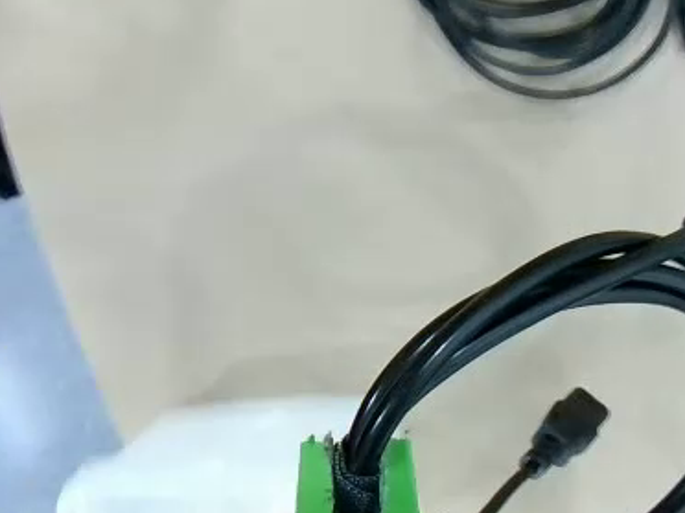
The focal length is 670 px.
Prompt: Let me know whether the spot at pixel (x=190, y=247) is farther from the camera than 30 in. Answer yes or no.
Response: no

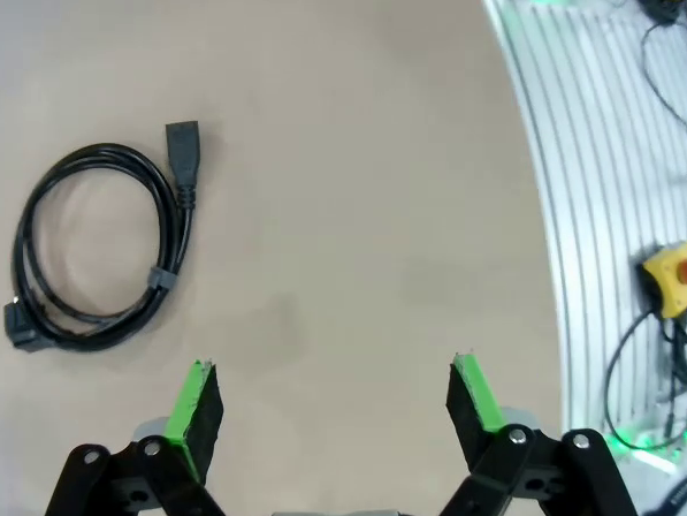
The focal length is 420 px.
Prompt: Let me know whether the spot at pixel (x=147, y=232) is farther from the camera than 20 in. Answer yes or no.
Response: no

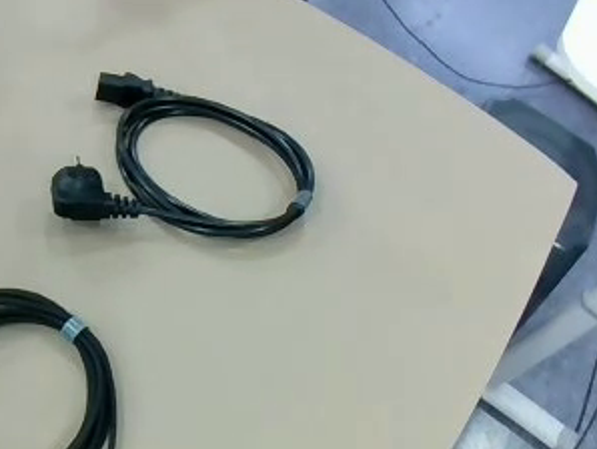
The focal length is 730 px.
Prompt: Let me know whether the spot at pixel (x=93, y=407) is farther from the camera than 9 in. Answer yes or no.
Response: yes

